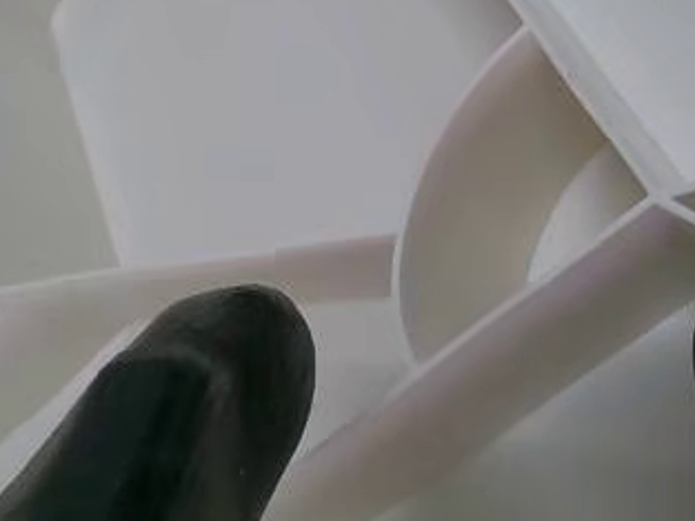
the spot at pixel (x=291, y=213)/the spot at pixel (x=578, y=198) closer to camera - The spot at pixel (x=578, y=198).
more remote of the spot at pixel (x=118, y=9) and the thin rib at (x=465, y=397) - The spot at pixel (x=118, y=9).
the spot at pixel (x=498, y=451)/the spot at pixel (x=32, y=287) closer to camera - The spot at pixel (x=498, y=451).
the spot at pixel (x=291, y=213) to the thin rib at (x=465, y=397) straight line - 5.0 cm.
